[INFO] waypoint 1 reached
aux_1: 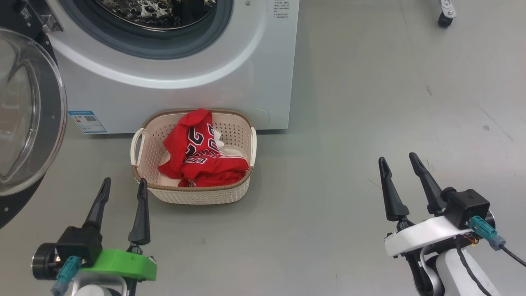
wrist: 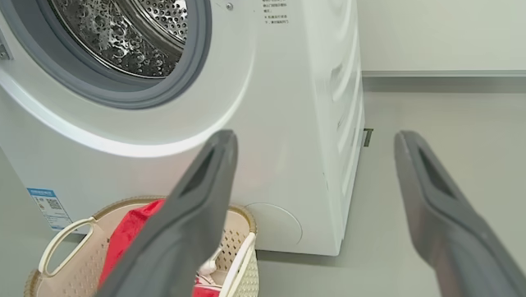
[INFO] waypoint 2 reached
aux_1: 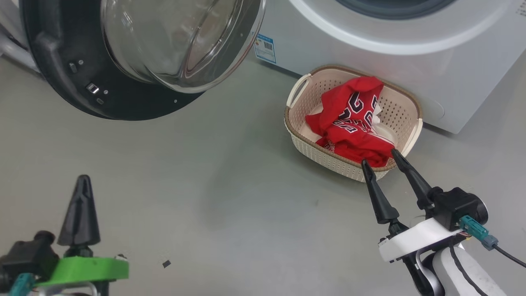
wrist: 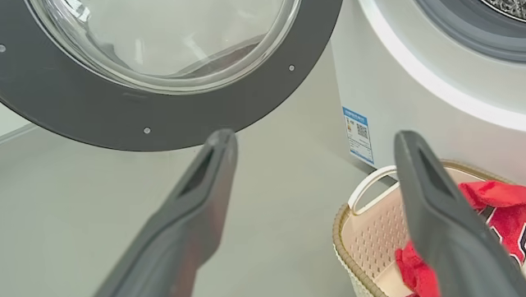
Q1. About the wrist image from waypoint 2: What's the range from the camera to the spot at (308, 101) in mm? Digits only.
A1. 1064

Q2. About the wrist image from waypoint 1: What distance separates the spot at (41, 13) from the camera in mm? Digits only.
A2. 618

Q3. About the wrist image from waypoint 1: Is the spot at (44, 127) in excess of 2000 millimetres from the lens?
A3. no

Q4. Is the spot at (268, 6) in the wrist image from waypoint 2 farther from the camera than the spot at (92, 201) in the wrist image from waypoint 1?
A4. no

